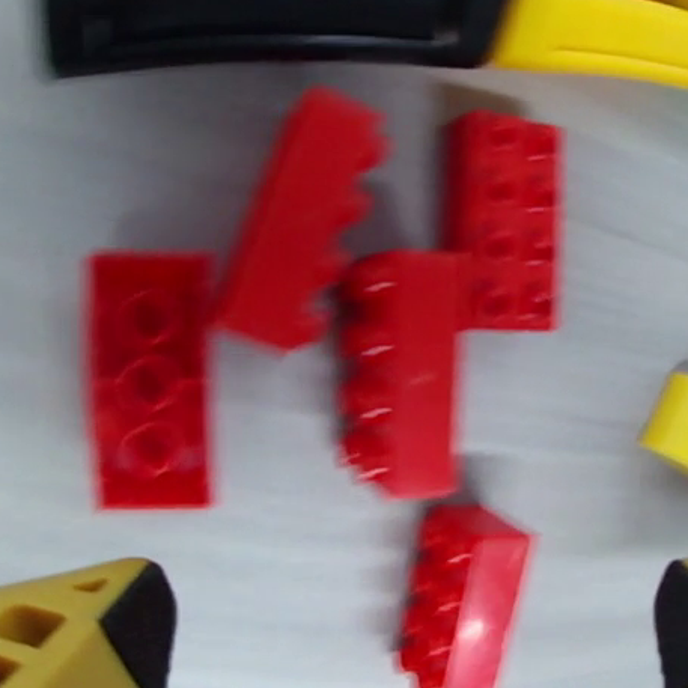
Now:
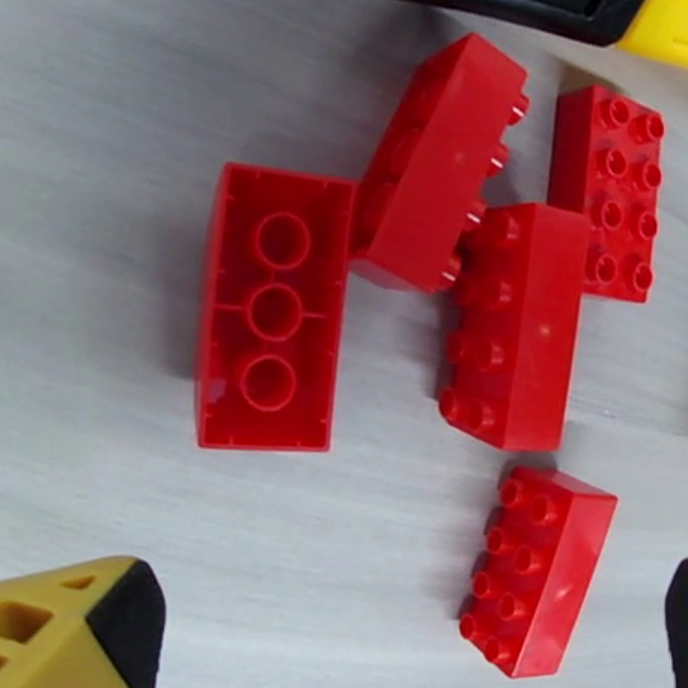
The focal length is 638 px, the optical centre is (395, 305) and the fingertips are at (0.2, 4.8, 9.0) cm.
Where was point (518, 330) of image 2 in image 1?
[396, 378]
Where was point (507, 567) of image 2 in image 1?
[430, 604]
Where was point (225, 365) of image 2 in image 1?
[112, 434]
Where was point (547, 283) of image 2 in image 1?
[418, 330]
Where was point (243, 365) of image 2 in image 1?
[127, 434]
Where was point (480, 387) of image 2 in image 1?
[375, 434]
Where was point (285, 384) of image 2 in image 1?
[169, 448]
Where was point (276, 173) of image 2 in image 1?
[135, 256]
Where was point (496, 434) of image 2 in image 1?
[393, 479]
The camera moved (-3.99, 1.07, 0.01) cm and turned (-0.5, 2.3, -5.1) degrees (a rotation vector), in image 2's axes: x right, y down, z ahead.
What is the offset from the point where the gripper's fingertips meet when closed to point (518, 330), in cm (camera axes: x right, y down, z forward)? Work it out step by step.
Same point in image 1: (396, 378)
Lens distortion: small
Without the rotation = (396, 378) rotated by (0.5, -2.3, 5.1) degrees = (364, 371)
Parallax in x = 364 − 518 = -154 px
Pixels from centre = 364 − 395 = -31 px
Depth = (focal length × move right − pixels from centre × move ahead) / parallax = (638 × (-3.99) − (-31) × 0.01) / (-154) = (-2545.62 − (-0.31)) / (-154) = -2545.31 / (-154) = 16.5 cm
Right of the camera = (x − centre x) × depth / focal length = (518 − 395) × 16.5 / 638 = 3.2 cm
Down from the camera = (y − centre y) × depth / focal length = (330 − 305) × 16.5 / 638 = 0.6 cm
From the fingertips = (right, down, depth) − fingertips = (3.2, 0.6, 16.5) − (0.2, 4.8, 9.0) = (3.0, -4.2, 7.5) cm
Between the fingers? no
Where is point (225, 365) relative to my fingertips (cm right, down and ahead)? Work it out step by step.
Same point in image 1: (112, 434)
Lens distortion: too large to triangulate
Depth ≈ 14.1 cm
Right of the camera ≈ -3.9 cm
Down from the camera ≈ 1.4 cm
From the fingertips = (right, down, depth) − fingertips = (-3.9, 1.4, 14.1) − (0.2, 4.8, 9.0) = (-4.1, -3.4, 5.1) cm
Between the fingers? no
